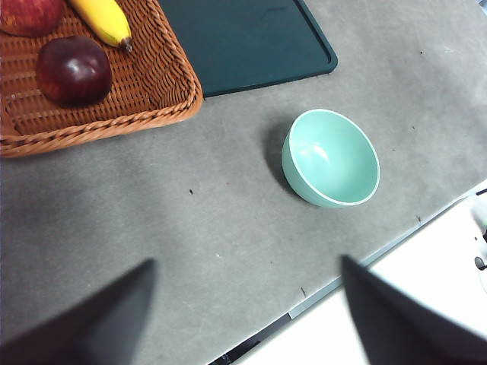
Tell me the sideways distance I'd have to cover to line up with the plum.
a) left by 14.5 centimetres
b) right by 14.5 centimetres
Answer:
a
Quick check: fingertips to the plum, along the approach axis, how far?
a) 12.9 centimetres
b) 19.6 centimetres
Answer:
b
